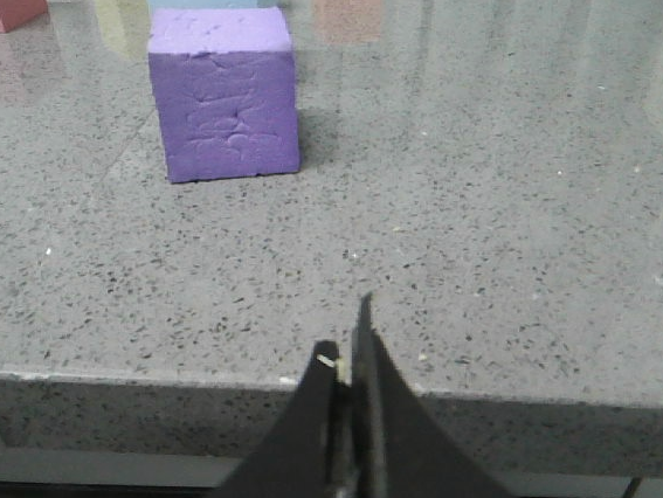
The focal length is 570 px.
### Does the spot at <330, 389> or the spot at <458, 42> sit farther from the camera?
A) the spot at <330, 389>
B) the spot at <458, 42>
B

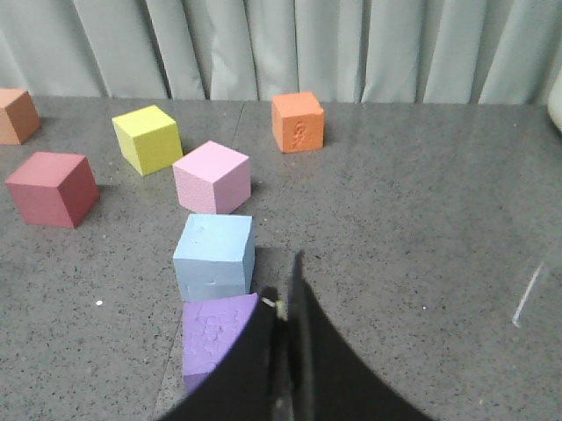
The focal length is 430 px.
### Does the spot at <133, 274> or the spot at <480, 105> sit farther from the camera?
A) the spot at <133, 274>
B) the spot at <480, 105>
B

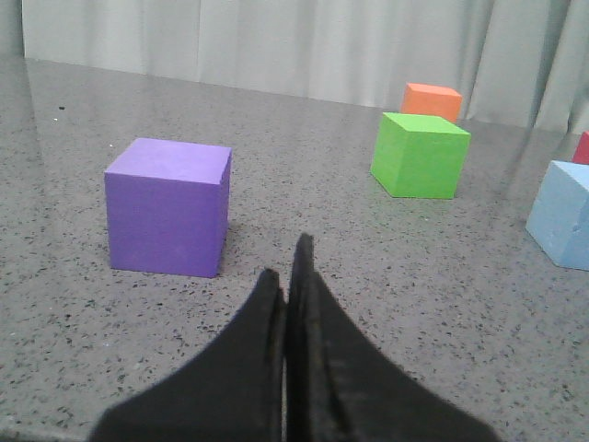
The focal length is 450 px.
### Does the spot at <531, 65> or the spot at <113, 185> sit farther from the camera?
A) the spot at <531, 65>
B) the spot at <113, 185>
A

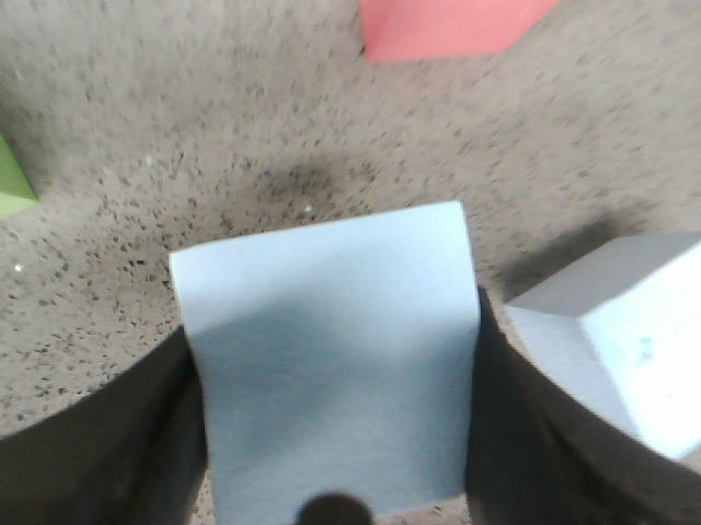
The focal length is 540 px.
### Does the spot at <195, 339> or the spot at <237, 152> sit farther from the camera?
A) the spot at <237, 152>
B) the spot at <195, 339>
A

